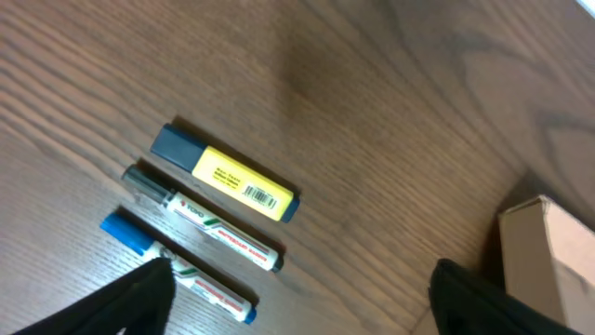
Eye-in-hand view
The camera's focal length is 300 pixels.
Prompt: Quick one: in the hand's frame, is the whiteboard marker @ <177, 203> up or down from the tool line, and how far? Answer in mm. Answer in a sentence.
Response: It's 50 millimetres down in the gripper's frame.

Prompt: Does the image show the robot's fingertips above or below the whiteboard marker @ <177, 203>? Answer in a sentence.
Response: In the image, the robot's fingertips are below the whiteboard marker @ <177, 203>.

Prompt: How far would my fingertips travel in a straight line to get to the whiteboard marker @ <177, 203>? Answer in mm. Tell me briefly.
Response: 157 millimetres.

